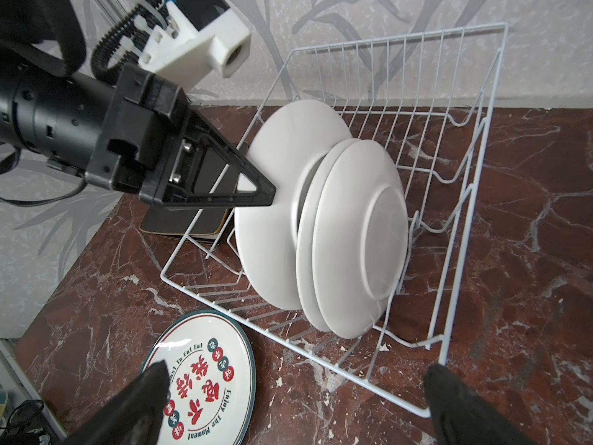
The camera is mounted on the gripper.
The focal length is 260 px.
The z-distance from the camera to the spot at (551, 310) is 29 cm.
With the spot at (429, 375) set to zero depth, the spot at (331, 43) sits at 41 cm.
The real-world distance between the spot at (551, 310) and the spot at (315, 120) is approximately 32 cm.
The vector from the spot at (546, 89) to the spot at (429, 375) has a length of 54 cm.
